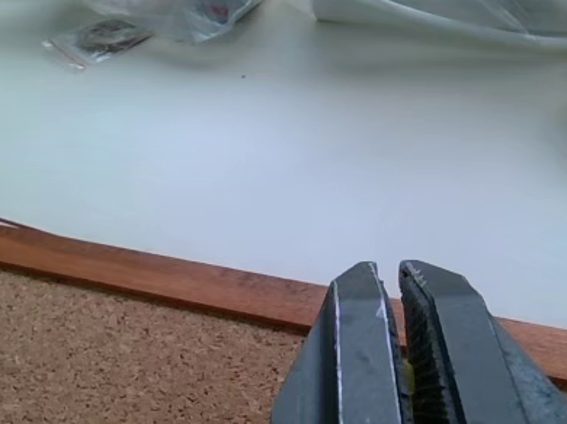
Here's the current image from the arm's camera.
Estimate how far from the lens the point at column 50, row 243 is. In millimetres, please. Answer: approximately 224 millimetres
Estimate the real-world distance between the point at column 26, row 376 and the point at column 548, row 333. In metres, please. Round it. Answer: approximately 0.16 metres
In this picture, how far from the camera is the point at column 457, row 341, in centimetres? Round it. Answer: approximately 7 centimetres
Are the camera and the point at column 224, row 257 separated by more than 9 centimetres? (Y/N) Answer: Y
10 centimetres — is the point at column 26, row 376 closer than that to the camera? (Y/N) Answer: N
